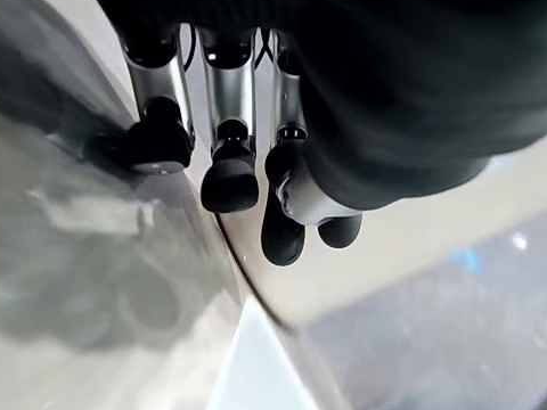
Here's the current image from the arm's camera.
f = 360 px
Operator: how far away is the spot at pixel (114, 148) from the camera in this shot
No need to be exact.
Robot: about 11 centimeters
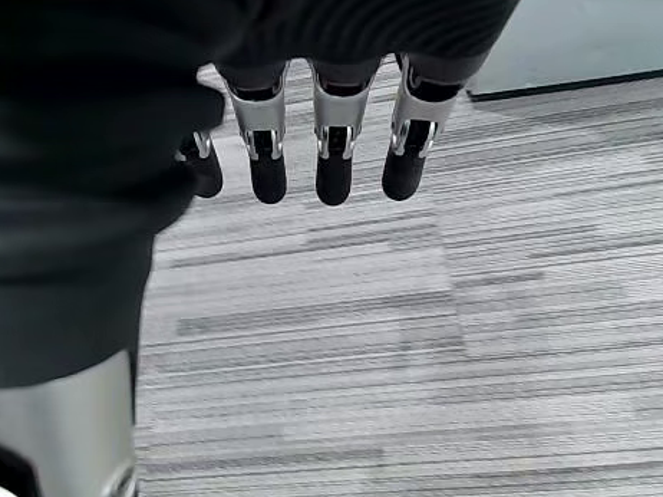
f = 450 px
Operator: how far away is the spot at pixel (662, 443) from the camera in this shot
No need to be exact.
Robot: about 55 centimeters
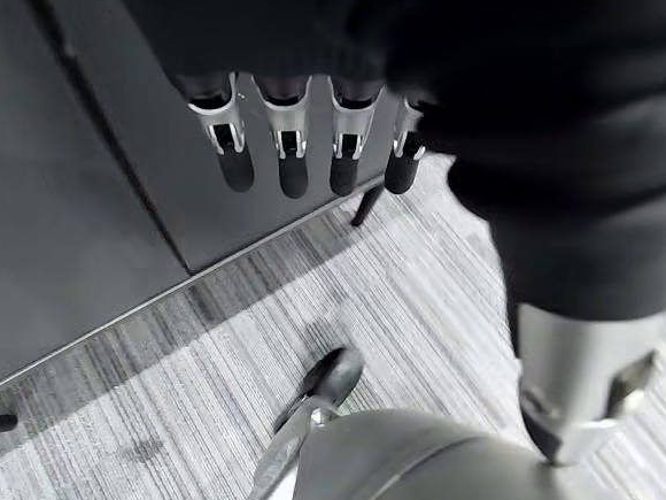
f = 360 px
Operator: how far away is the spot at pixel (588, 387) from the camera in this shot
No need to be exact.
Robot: about 8 centimeters
